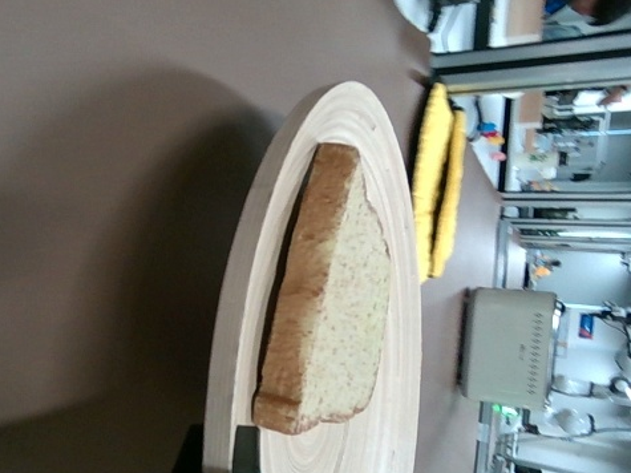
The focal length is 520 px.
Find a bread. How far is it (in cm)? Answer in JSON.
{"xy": [327, 328], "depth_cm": 20.4}
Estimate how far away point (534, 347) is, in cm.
104.7
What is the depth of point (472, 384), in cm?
111.1
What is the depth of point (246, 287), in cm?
14.9
